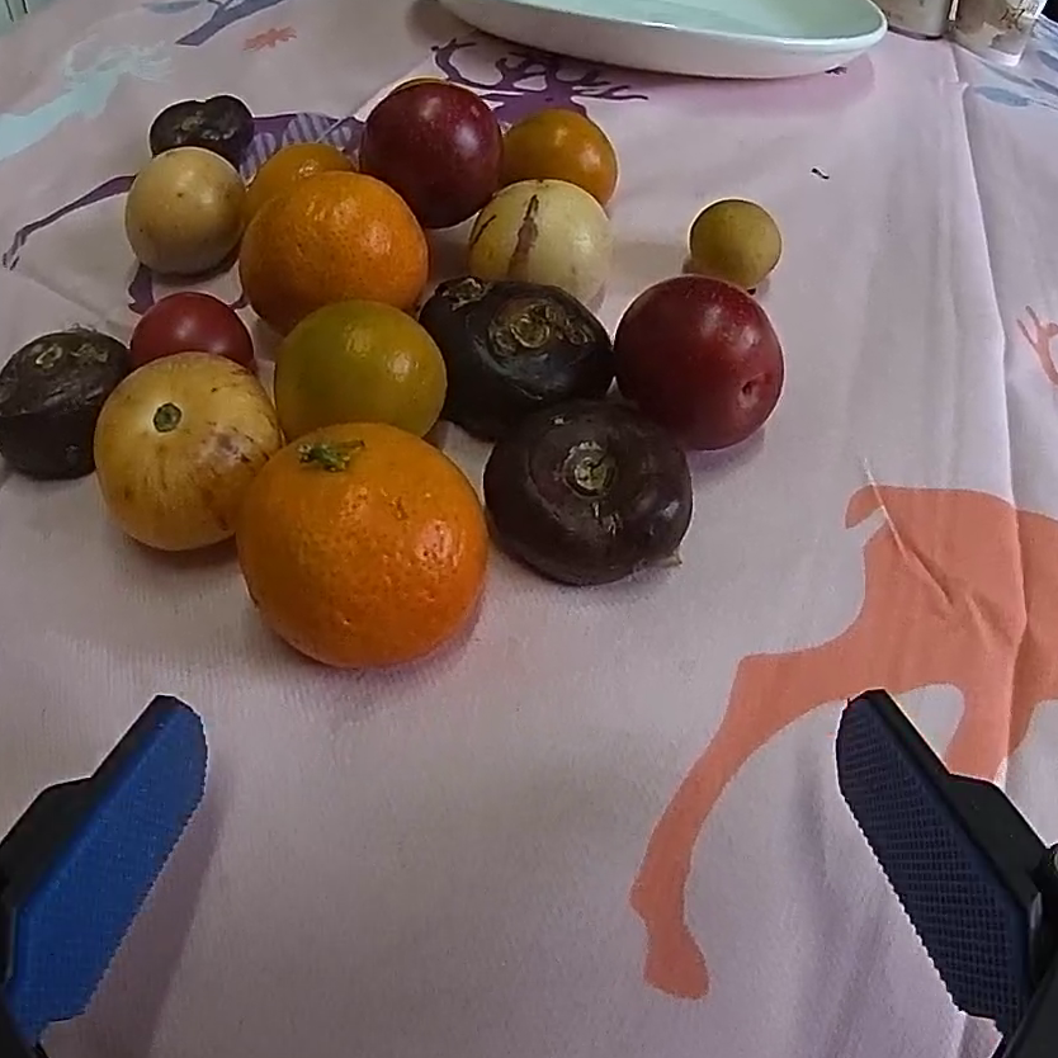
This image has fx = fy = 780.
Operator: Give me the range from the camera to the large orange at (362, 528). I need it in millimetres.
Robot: Somewhere near 123 millimetres.
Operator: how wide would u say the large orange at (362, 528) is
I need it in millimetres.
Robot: Looks like 43 millimetres.
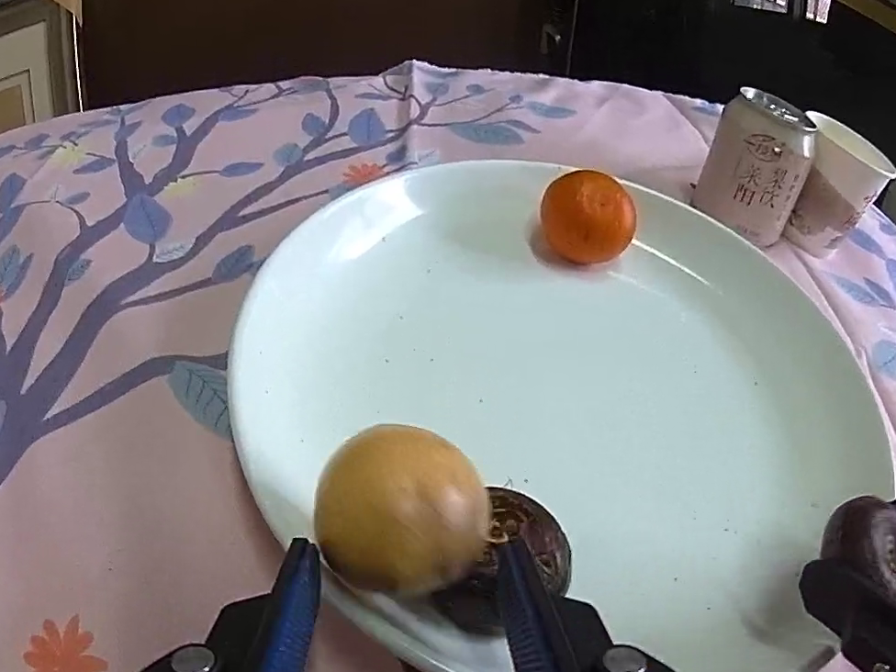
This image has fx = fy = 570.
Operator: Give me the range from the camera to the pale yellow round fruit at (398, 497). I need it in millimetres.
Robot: Somewhere near 109 millimetres.
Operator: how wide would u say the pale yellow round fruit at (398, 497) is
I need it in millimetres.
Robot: Looks like 36 millimetres.
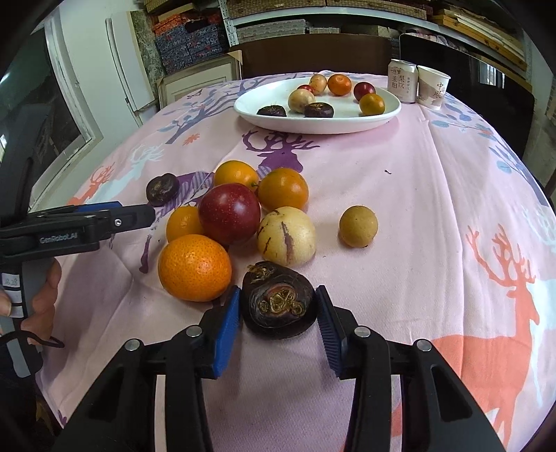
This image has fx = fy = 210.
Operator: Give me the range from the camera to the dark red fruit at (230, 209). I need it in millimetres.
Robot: Somewhere near 121 millimetres.
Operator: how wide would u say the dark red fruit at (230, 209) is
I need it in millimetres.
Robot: Looks like 38 millimetres.
